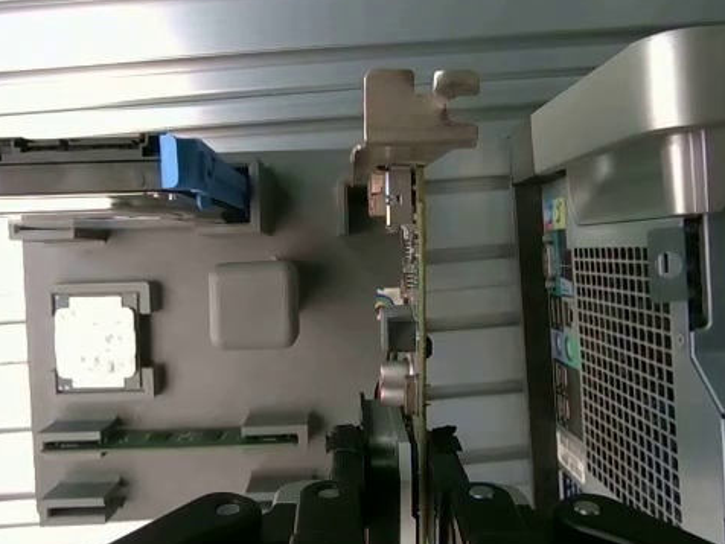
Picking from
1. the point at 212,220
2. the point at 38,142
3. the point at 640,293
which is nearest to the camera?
the point at 38,142

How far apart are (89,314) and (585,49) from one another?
0.317 metres

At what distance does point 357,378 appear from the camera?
1.130 ft

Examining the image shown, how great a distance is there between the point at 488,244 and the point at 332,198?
93mm

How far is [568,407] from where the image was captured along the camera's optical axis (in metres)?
0.314

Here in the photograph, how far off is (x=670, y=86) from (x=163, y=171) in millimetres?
156

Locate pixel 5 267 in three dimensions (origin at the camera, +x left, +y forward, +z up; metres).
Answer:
(0.207, 0.344, 0.003)

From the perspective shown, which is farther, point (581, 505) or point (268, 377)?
point (268, 377)

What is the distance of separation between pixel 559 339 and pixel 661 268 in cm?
12.6

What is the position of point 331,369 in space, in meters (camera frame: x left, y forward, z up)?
(0.018, 0.344, -0.056)

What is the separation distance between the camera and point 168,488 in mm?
344

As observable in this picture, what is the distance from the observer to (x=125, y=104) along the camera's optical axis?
1.125 feet

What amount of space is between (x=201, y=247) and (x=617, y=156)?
220mm

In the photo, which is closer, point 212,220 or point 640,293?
point 640,293

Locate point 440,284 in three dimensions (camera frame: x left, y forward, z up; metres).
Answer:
(-0.045, 0.348, -0.007)

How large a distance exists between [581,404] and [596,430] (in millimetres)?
17

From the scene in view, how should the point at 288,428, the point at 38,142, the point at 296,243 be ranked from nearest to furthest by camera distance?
the point at 38,142
the point at 288,428
the point at 296,243

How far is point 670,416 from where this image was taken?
21.2cm

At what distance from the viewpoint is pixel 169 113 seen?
0.344 meters

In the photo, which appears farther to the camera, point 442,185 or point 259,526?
point 442,185

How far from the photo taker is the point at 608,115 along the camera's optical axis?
0.684 feet

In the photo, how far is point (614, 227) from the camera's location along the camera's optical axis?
9.64 inches

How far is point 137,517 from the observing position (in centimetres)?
34.4
